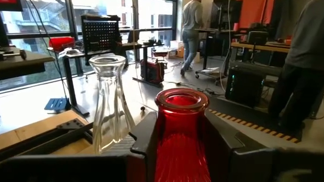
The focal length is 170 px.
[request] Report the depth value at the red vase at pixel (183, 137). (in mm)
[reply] Roughly 94mm
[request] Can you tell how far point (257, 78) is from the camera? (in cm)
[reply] Roughly 236.2cm
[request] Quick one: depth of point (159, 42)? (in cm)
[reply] Roughly 283.6cm
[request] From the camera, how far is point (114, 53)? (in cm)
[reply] Roughly 226.8cm
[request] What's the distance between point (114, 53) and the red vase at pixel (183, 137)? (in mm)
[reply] Roughly 2323mm
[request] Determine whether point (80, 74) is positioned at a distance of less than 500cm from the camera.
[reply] Yes
